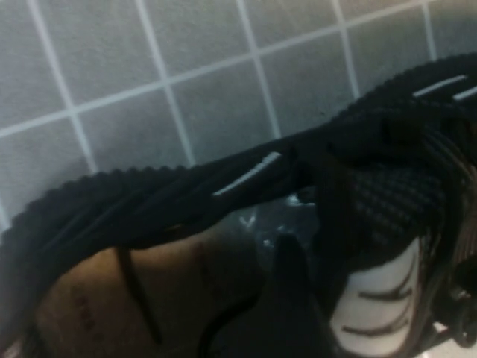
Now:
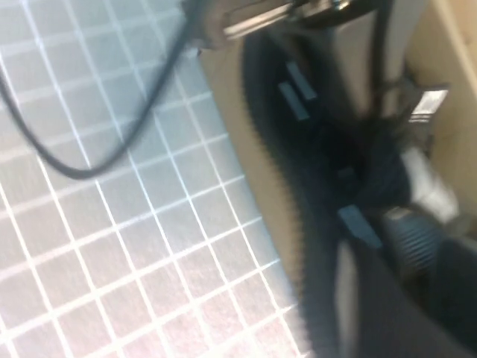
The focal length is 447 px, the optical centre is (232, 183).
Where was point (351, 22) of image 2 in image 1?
moved
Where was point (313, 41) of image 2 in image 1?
moved
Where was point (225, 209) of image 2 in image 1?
out of view
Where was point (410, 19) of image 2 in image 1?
moved
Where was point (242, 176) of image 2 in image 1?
out of view
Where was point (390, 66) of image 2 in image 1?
moved
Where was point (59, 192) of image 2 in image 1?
[176, 78]
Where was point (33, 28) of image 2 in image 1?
out of view
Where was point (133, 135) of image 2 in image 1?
out of view
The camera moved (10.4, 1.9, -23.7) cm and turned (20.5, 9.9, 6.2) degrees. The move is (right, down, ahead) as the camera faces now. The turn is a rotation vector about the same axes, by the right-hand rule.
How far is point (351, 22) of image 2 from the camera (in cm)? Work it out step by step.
In image 1: it moved, so can't triangulate
Estimated depth ≈ 17.7 cm
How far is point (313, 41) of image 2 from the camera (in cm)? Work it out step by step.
In image 1: it moved, so can't triangulate
Estimated depth ≈ 19.4 cm
